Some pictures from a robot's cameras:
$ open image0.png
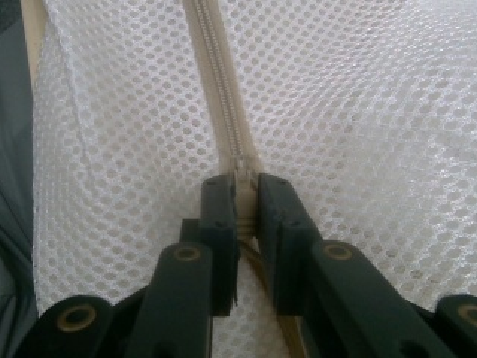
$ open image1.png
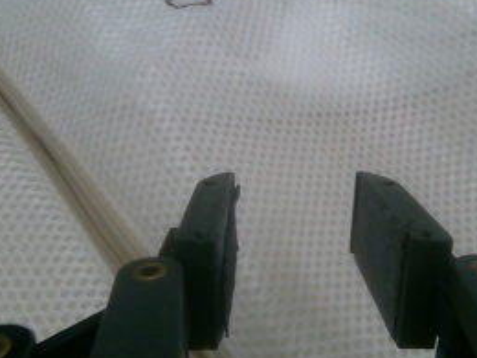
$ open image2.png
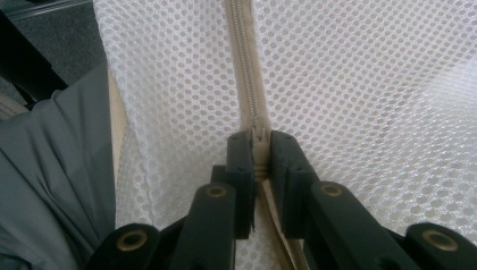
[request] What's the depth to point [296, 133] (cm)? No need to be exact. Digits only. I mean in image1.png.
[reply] 19
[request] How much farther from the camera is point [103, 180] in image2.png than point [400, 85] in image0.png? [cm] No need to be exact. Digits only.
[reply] 10
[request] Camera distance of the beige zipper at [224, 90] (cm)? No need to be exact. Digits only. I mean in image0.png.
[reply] 10
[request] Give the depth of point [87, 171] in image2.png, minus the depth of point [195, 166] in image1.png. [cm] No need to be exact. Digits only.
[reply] 3
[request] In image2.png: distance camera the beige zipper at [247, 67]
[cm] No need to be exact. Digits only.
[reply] 11
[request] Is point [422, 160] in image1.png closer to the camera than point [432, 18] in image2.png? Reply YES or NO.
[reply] NO
